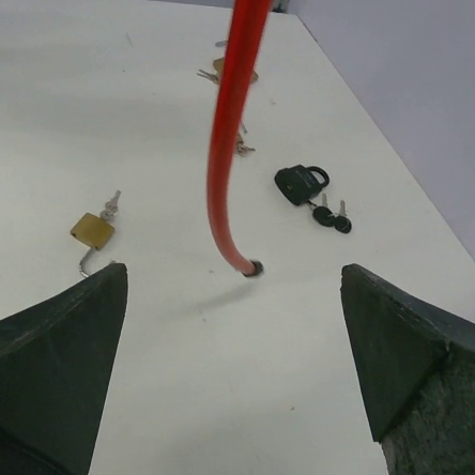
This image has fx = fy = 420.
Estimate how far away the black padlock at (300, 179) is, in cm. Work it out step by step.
Actual span ≈ 5.5 cm
Opposite edges: (289, 168), (316, 195)
Span in pixels = sqrt((316 - 289)^2 + (195 - 168)^2) = 38 px
Distance from the camera = focal length * actual span / span in pixels = 420 * 5.5 / 38 = 60.8 cm
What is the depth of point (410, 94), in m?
0.714
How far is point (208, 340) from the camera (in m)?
0.442
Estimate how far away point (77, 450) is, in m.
0.105
